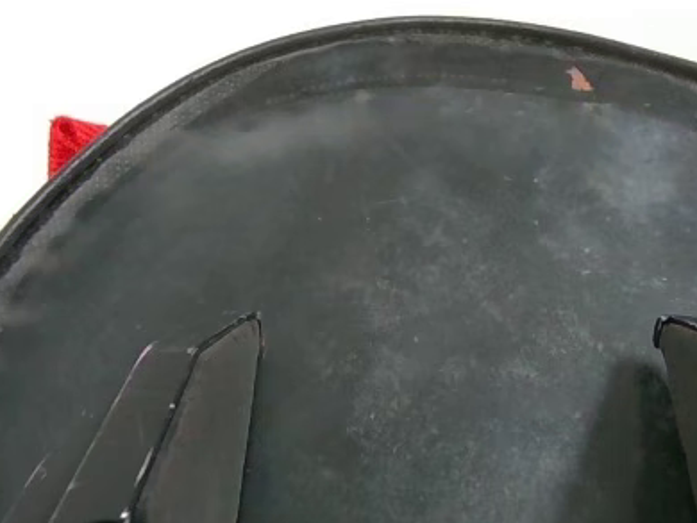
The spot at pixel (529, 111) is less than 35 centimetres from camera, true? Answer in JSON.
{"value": true}

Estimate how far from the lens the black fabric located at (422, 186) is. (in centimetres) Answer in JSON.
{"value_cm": 13.9}

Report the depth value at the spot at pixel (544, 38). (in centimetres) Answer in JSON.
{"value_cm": 16.4}

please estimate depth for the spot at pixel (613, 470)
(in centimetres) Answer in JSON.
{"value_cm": 9.8}

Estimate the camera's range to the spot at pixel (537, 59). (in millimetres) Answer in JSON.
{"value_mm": 161}

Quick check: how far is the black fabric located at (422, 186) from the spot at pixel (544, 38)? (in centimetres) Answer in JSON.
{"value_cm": 5.6}

